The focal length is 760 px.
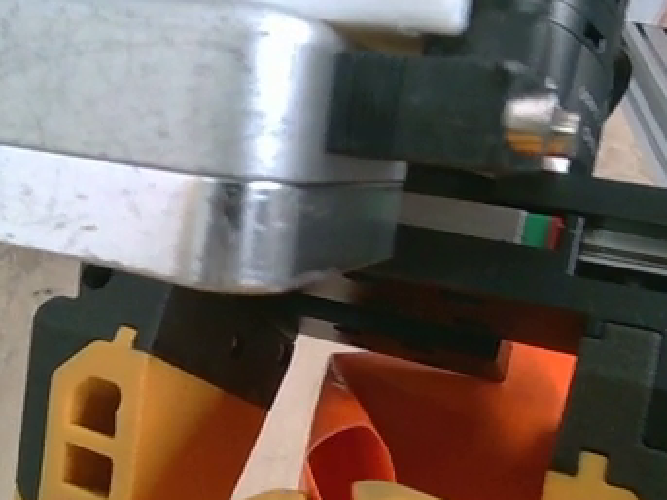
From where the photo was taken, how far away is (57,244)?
2.76 inches

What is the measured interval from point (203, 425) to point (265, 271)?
8.7cm

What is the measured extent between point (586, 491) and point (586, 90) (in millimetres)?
73

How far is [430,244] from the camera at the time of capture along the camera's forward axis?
0.115 metres

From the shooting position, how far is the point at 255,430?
170mm

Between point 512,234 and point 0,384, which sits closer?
point 512,234

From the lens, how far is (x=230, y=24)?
0.061 m

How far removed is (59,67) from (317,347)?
0.318 meters

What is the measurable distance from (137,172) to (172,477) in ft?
0.292

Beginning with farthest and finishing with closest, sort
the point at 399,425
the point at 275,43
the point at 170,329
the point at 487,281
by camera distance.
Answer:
the point at 399,425 > the point at 170,329 > the point at 487,281 > the point at 275,43

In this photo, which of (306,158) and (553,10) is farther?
(553,10)

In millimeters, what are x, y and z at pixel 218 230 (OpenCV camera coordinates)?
(-10, -2, 65)

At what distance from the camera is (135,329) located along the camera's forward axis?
0.425 ft

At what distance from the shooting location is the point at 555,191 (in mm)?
113

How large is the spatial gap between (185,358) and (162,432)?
0.53 inches

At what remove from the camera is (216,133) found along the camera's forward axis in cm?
6.3

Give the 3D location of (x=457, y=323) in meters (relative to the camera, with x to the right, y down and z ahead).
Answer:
(0.023, 0.013, 0.139)

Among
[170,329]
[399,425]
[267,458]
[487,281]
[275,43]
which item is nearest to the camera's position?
[275,43]

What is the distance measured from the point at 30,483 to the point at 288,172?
9.8 centimetres

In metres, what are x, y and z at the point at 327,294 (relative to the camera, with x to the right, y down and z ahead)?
(-0.001, 0.009, 0.149)

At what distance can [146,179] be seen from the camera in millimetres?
65

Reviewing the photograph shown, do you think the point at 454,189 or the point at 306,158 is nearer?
the point at 306,158

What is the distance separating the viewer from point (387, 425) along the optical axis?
0.163m
